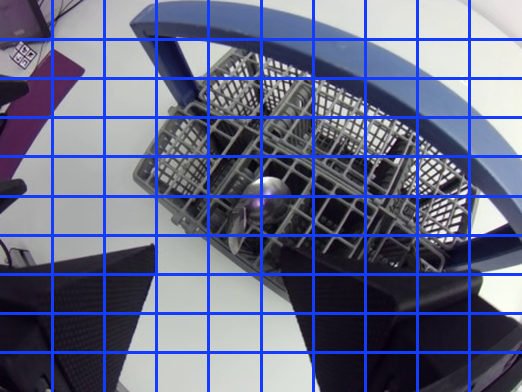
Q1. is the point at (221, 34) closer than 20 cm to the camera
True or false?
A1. true

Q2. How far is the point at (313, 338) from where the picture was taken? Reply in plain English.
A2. 9 cm, roughly.

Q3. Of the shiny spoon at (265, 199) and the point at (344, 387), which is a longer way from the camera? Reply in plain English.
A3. The shiny spoon at (265, 199) is deeper.

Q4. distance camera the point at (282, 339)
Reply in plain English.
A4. About 25 cm.

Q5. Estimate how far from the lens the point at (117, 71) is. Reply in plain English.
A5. 37 cm, roughly.

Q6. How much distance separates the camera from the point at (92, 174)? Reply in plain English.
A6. 33 cm or so.

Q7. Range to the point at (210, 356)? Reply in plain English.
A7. It's 25 cm away.

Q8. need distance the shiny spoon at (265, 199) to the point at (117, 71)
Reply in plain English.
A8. I'd say 40 cm.

